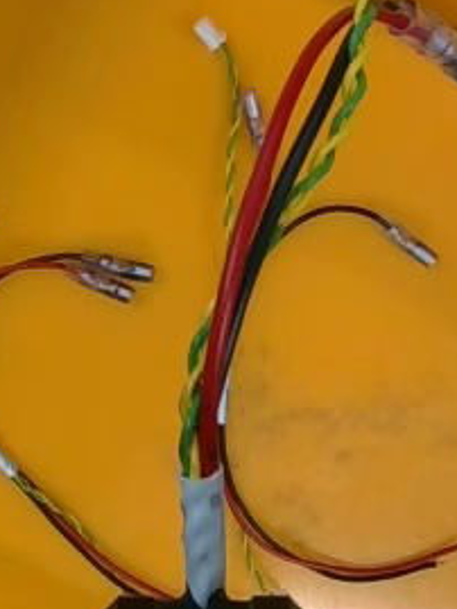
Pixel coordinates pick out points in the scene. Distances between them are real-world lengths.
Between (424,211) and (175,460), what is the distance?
11.4 centimetres

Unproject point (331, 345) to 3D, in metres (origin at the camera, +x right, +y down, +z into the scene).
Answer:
(0.032, 0.012, 0.283)

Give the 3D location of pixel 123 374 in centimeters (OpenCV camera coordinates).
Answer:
(-3.3, 2.2, 28.8)

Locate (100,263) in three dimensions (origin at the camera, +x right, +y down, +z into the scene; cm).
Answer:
(-3.9, -1.3, 27.1)

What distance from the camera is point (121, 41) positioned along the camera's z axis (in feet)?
0.81

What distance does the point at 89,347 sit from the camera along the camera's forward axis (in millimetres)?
284

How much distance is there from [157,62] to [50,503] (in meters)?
0.15

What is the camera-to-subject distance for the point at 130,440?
0.30 m

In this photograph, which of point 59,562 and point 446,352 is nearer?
point 446,352

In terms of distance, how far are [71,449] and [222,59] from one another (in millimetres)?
136

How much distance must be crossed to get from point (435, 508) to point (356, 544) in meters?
0.03

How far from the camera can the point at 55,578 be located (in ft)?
1.05

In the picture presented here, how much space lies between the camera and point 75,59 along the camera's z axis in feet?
0.82

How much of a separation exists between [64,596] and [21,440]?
63mm

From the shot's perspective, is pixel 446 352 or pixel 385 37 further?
pixel 446 352

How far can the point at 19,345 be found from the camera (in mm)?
284

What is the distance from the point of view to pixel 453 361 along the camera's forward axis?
0.28 m

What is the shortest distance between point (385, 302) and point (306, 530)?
86mm

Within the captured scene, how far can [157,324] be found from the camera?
0.28 m

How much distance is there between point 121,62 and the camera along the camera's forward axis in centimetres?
24.9

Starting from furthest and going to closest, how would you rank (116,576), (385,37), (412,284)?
(116,576), (412,284), (385,37)

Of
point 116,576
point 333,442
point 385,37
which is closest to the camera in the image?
point 385,37

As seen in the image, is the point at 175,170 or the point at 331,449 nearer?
the point at 175,170
